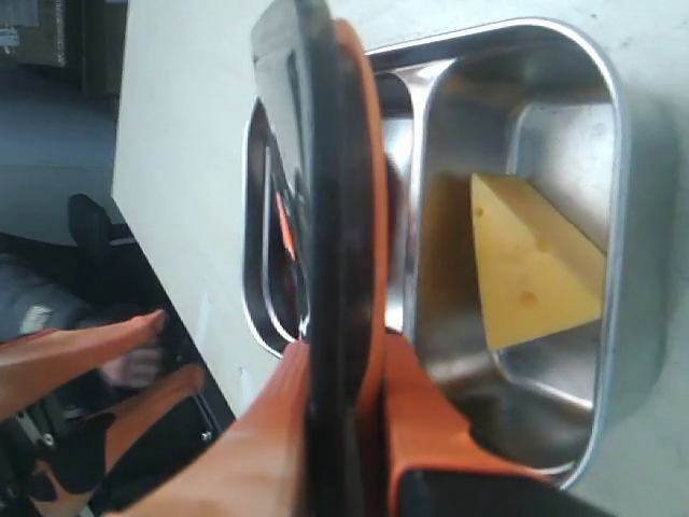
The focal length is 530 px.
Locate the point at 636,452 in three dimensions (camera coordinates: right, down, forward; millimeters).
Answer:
(107, 79, 195)

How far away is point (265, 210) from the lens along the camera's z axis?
299 millimetres

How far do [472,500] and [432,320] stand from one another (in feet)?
0.549

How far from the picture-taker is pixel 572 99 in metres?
0.209

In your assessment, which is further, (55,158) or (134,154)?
(55,158)

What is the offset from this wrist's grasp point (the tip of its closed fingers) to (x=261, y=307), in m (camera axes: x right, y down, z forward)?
(-0.048, 0.007, 0.184)

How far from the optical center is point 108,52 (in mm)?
1685

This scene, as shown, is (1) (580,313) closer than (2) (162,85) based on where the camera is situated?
Yes

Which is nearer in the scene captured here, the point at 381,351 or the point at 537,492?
the point at 537,492

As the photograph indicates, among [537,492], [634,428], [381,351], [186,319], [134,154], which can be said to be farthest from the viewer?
[134,154]

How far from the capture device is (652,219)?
0.616 feet

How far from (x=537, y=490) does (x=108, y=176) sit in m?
1.616

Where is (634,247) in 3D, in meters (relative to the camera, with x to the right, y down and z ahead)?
(0.105, 0.004, 0.193)

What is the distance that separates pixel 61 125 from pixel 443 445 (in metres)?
1.901

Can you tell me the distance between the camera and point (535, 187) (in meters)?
0.223

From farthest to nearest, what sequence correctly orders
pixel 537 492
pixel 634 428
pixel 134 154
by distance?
pixel 134 154 > pixel 634 428 > pixel 537 492

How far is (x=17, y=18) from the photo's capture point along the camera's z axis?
1571 mm

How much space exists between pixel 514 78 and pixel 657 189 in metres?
0.066

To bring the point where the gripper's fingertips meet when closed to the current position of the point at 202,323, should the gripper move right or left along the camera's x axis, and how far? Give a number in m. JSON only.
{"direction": "left", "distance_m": 0.145}

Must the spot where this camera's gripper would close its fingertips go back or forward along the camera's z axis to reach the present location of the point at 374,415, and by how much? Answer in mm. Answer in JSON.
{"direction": "back", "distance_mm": 36}

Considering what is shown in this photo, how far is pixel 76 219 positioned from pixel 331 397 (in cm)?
118.3

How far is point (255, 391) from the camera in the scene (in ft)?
1.474

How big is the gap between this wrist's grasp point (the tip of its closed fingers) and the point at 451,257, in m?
0.117

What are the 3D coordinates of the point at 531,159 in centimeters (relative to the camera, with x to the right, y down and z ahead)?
(7.9, -3.2, 22.4)

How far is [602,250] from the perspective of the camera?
0.202 metres

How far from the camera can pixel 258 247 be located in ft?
1.001

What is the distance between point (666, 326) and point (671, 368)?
0.014 metres
